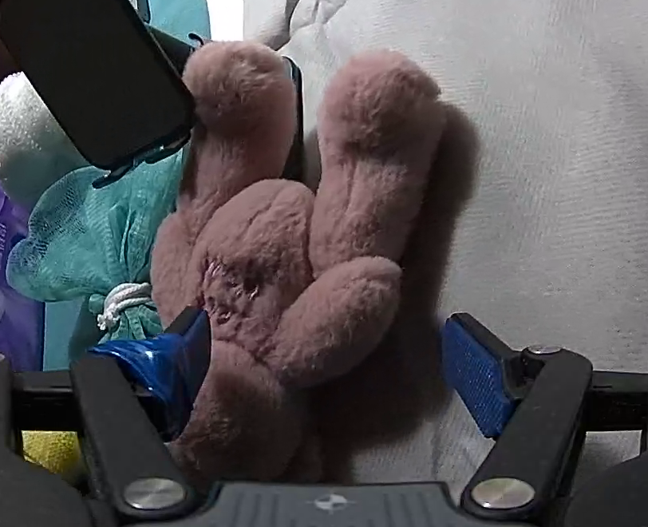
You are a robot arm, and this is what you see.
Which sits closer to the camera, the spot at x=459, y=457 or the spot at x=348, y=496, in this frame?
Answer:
spot at x=348, y=496
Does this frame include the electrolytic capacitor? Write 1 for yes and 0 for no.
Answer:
0
